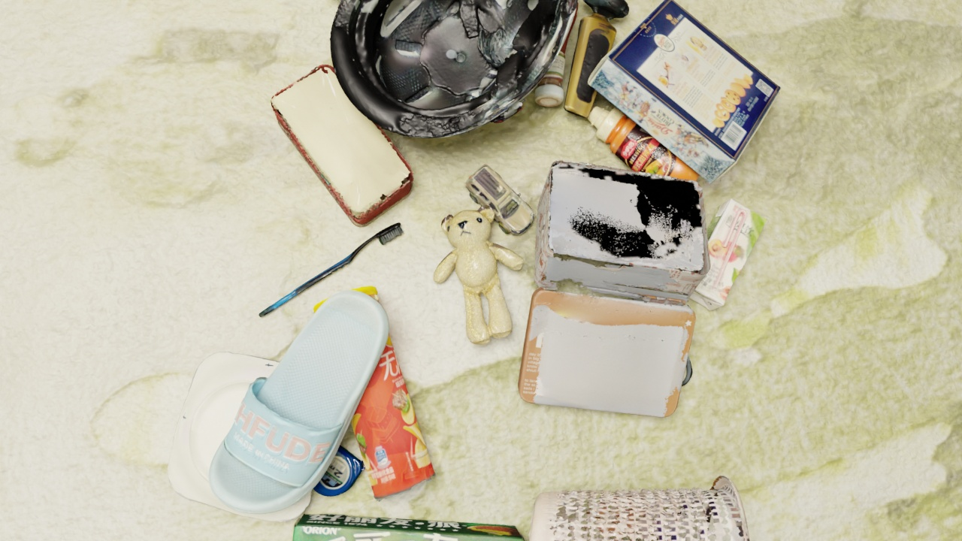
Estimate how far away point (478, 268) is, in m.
0.74
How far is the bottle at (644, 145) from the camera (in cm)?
81.5
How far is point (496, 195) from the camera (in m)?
0.78
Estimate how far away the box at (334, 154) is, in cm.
77.1
